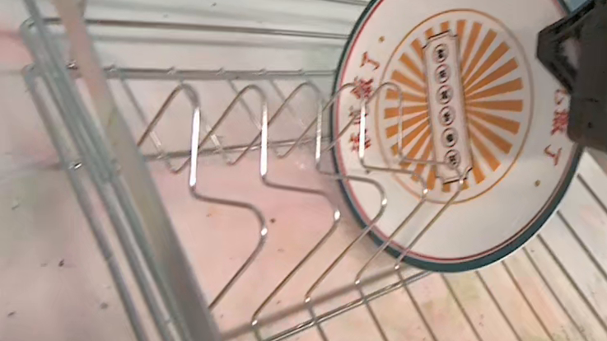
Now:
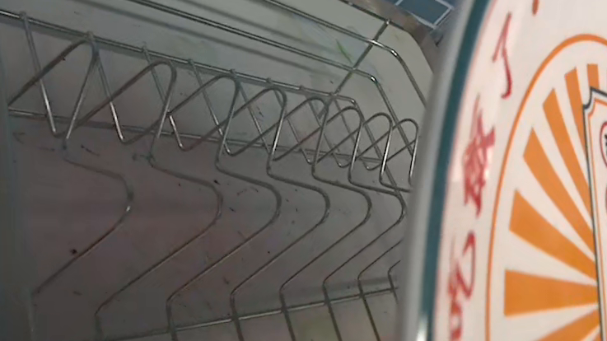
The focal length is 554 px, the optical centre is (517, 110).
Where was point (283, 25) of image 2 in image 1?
hidden
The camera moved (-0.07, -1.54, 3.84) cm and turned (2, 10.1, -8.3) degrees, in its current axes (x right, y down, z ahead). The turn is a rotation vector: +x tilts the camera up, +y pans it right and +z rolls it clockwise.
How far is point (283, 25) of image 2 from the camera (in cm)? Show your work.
Same point in image 1: hidden, so can't triangulate
Estimated depth: about 52.9 cm
